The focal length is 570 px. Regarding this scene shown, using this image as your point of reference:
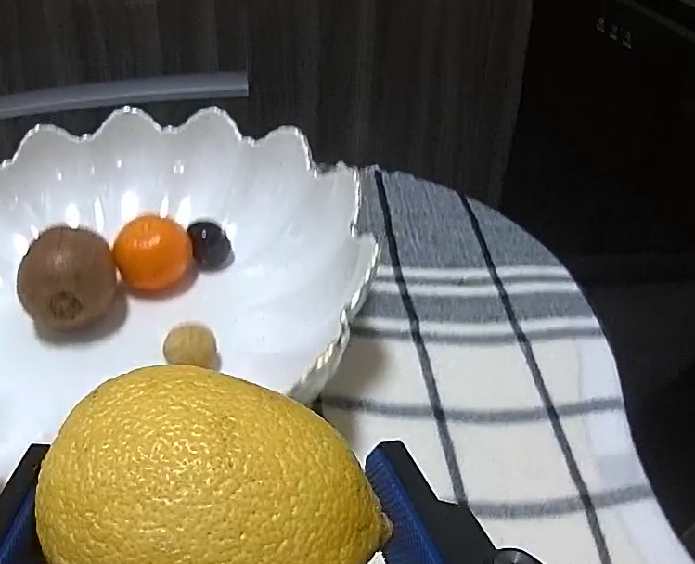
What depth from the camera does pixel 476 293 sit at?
13.82 inches

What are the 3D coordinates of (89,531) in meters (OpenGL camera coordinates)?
(-0.039, -0.039, -0.076)

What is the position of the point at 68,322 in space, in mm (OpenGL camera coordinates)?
(-144, -21, -271)

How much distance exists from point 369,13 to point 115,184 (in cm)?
51.1

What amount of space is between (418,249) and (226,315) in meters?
0.140

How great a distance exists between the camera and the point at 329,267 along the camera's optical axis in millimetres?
295

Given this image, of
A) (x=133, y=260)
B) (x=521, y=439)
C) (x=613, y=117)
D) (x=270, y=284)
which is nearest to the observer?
(x=521, y=439)

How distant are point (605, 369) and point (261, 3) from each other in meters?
0.623

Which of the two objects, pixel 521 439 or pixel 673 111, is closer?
pixel 521 439

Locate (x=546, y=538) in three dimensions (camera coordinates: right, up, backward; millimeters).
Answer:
(94, -111, -228)

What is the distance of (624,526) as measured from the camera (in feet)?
0.763

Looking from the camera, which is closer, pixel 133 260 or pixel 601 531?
pixel 601 531

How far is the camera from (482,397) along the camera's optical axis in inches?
11.36

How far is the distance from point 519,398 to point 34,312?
258mm

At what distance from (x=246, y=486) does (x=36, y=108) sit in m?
0.815

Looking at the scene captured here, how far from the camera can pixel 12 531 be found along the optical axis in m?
0.076

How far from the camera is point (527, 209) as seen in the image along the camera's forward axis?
0.829 m

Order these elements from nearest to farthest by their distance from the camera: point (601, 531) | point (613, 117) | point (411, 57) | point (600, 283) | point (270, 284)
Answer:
point (601, 531), point (270, 284), point (613, 117), point (600, 283), point (411, 57)

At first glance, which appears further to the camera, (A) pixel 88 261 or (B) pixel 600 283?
(B) pixel 600 283

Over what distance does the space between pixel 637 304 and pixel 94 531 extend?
61.4cm

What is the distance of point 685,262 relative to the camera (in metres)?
0.484

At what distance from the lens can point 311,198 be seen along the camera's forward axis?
0.323m

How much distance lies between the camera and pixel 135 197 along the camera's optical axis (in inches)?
14.25
